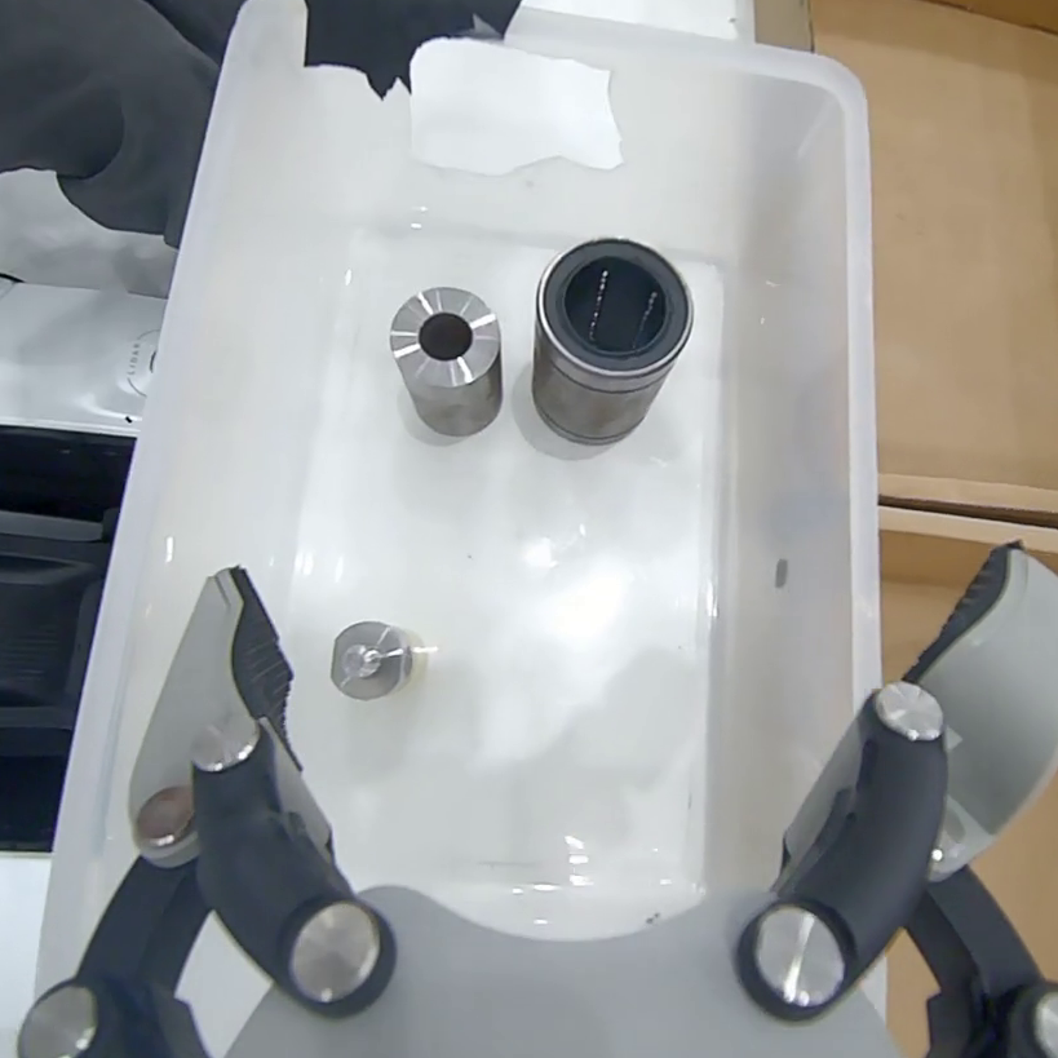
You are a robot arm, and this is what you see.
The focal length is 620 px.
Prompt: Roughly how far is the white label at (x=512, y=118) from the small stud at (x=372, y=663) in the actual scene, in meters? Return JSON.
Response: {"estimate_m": 0.195}

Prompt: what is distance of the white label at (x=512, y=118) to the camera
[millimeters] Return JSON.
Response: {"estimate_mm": 217}

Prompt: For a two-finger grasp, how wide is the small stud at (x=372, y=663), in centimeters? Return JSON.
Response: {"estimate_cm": 2.7}

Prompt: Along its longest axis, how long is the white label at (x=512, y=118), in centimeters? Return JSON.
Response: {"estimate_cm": 7.1}

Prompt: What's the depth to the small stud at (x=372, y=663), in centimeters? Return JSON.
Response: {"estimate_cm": 19.6}

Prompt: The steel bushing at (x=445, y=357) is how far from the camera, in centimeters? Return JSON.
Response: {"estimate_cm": 22.5}

